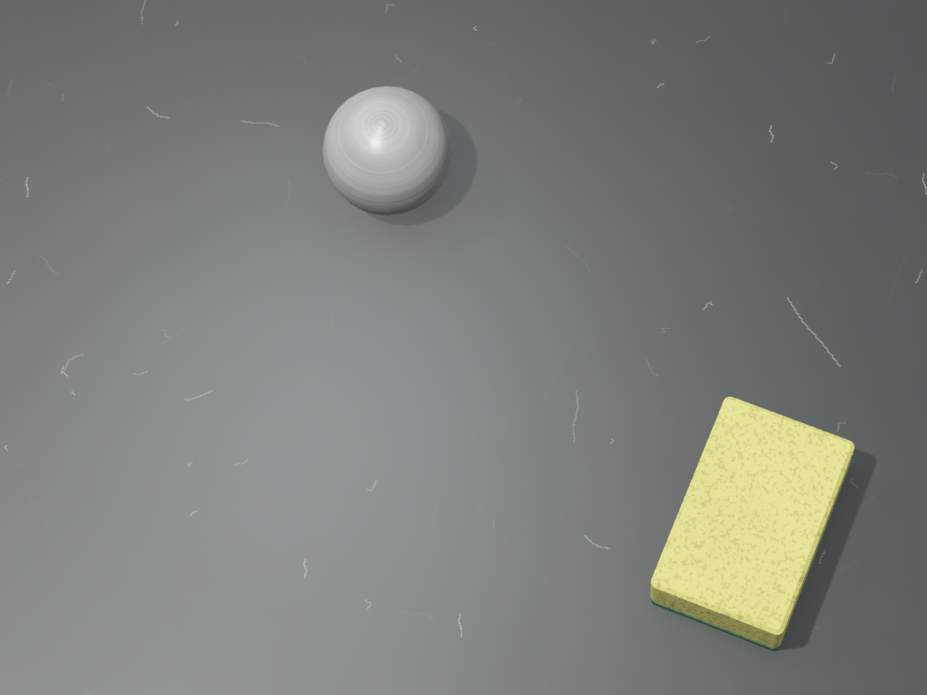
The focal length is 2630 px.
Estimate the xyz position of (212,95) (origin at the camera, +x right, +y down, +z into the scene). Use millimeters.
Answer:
(-135, -136, 1418)

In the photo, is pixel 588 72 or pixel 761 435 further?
pixel 588 72

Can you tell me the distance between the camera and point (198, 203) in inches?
55.04

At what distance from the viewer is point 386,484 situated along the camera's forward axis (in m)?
1.340

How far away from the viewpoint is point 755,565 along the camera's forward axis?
1.275 m

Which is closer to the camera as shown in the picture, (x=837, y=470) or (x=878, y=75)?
(x=837, y=470)

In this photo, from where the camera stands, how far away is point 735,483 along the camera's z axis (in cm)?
128.9

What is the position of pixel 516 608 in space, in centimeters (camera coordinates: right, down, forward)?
(2.6, 13.0, 131.4)

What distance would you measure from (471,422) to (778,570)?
0.591 feet

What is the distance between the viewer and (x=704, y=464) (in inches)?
50.91

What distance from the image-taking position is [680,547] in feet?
4.200

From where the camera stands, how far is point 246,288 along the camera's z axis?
1380 mm

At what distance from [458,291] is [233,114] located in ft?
0.524

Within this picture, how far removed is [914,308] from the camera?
1.353 meters

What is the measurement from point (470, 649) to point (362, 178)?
0.244m

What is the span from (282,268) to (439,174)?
0.101 m

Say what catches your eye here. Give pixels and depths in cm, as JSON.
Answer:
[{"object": "ball", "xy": [387, 150], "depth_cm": 133.1}]
